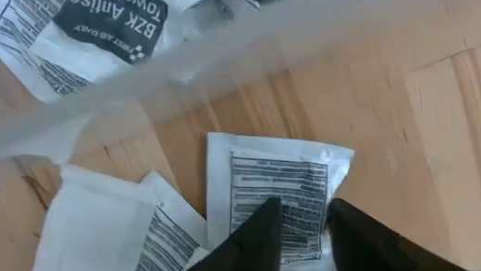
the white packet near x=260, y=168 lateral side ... Left.
